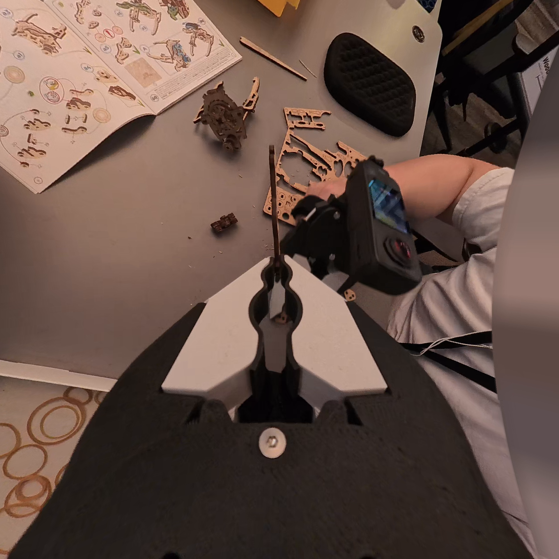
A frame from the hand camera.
Q1. Along the viewing direction, how far away is the partly built dark model seen at (223, 118), in centimetres?
A1. 26.0 cm.

Q2. What's the range from the camera to the light cut-out wooden sheet seen at (302, 151), in centimetres?
A2. 33.8 cm.

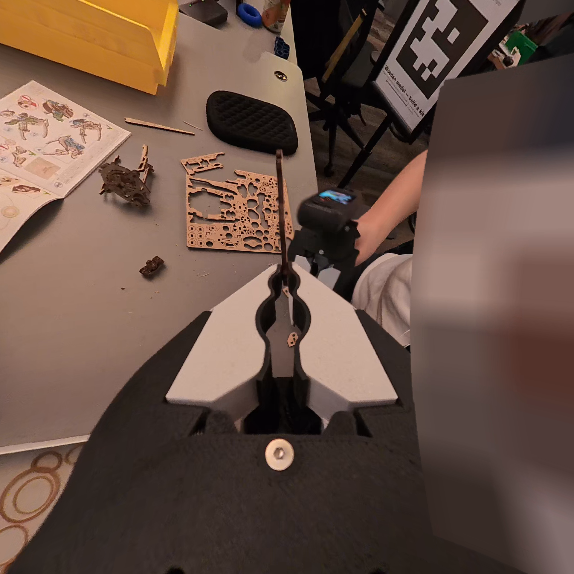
Q3. Along the viewing direction, how far away is the spot at pixel (52, 322), in centimetres?
A3. 27.0 cm.

Q4. What's the range from the camera to the dark half-built wooden model seen at (126, 183), in centimetres?
A4. 31.6 cm.

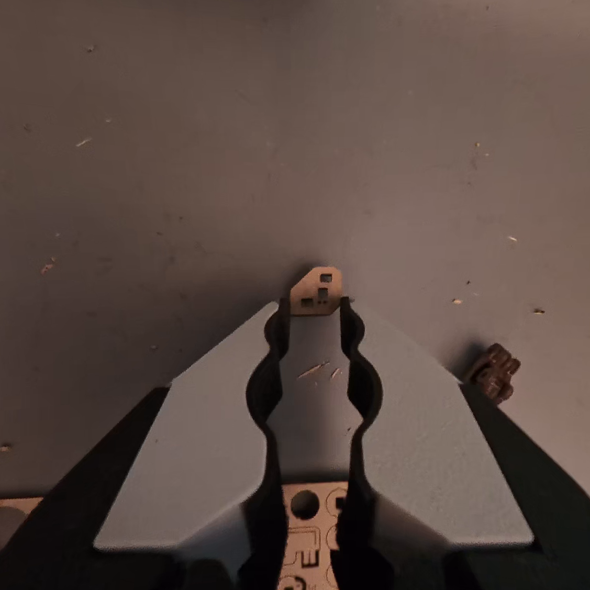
Q5. Along the viewing direction, how far away is the spot at pixel (518, 491), in centimetres?
A5. 6.6 cm.

Q6. What's the range from the camera to the spot at pixel (190, 318), in centimetres?
A6. 15.6 cm.

